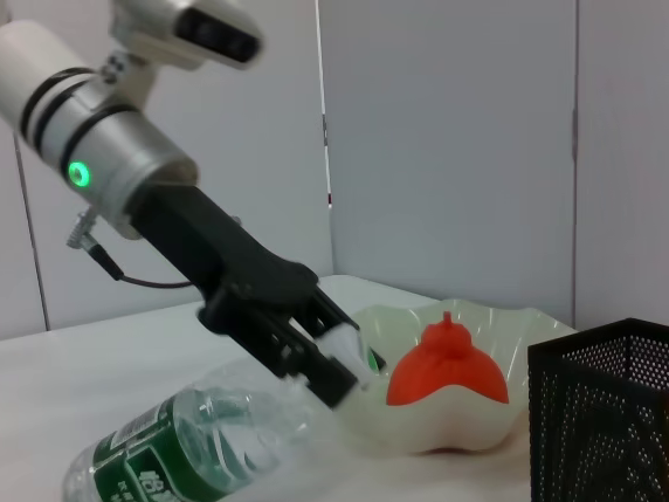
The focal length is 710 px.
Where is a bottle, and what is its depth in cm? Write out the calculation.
Location: (220, 435)
Endpoints: (156, 408), (215, 501)
Span in pixels = √((215 - 156)² + (501 - 408)²) = 110 px
Physical span ≈ 5.4 cm
Distance from the camera = focal length · physical span / span in pixels = 710 · 5.4 / 110 = 34.9 cm
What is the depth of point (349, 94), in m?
0.939
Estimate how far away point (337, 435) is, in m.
0.511
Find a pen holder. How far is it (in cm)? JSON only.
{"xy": [597, 380], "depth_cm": 30.5}
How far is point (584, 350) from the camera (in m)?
0.354
